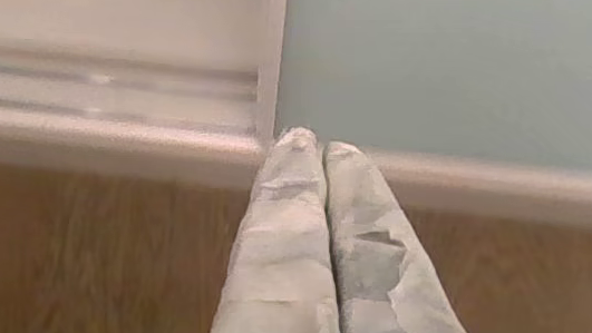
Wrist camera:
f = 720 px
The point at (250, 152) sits 0.74 meters from the camera.
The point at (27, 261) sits 0.73 meters from the camera.
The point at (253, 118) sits 0.76 meters from the camera.
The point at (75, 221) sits 0.76 meters from the camera.
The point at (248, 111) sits 0.76 meters from the camera.
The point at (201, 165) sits 0.77 meters from the camera.
